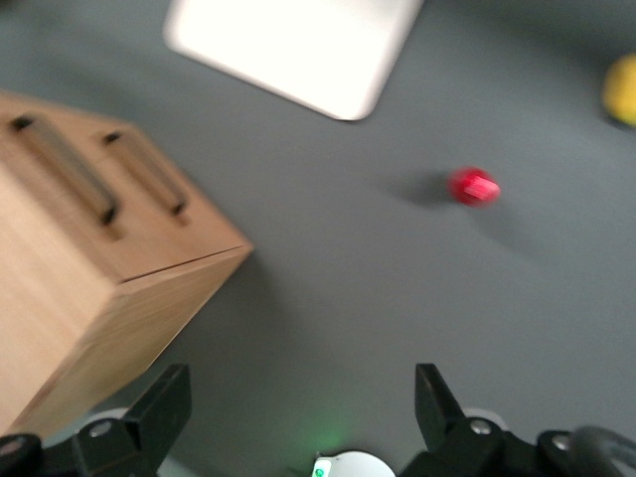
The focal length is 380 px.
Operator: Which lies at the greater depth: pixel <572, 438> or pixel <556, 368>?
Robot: pixel <556, 368>
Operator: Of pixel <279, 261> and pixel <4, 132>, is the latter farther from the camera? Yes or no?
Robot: no
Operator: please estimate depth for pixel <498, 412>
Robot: 65.3 centimetres
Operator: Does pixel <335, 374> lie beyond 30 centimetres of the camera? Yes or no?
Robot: yes
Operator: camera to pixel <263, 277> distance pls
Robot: 71.1 centimetres
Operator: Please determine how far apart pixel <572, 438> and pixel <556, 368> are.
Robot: 64.7 centimetres
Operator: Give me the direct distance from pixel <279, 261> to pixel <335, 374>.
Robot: 23.2 centimetres
